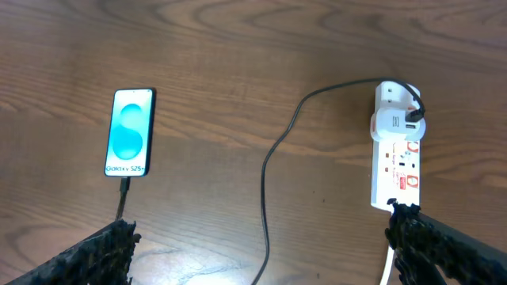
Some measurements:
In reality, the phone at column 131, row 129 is 77mm wide.
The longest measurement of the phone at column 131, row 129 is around 156mm.
